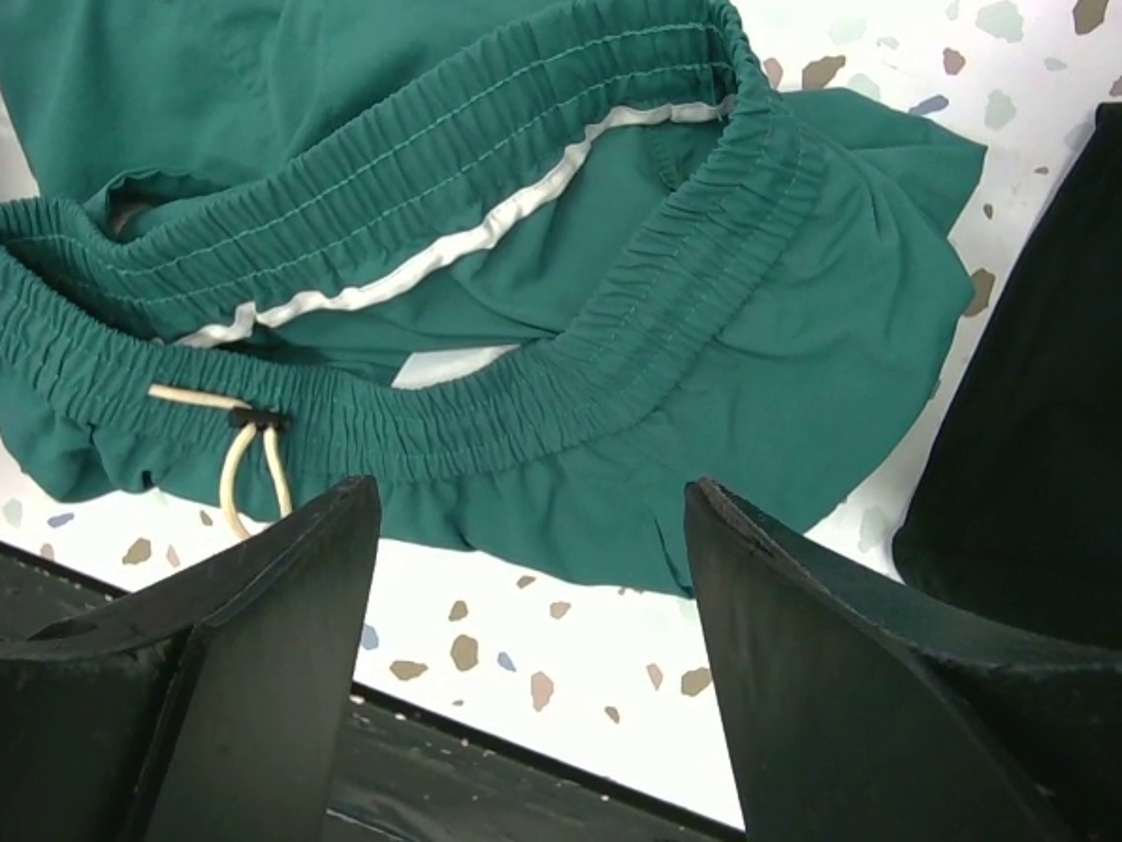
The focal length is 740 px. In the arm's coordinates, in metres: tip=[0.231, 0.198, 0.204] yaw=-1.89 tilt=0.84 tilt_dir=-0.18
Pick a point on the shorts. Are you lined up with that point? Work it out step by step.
Shorts: at (484, 223)
Going straight down, the gripper lands at: (588, 429)
Offset right in the picture ≈ -0.035 m
Offset up in the picture ≈ 0.076 m
Picture right, in the arm's axes = (cos(yaw), sin(yaw)) = (cos(-1.89), sin(-1.89)) = (-0.314, -0.949)
Picture up, in the arm's axes = (-sin(yaw), cos(yaw)) = (0.949, -0.314)
Move = offset right * picture right + offset up * picture up = -0.035 * (-0.314, -0.949) + 0.076 * (0.949, -0.314) = (0.083, 0.009) m
New position = tip + move = (0.231, 0.198) + (0.083, 0.009) = (0.314, 0.207) m
Length of the move = sqrt(0.083^2 + 0.009^2) = 0.083 m
Lined up (within 0.02 m)? 0.083 >= 0.02, so no
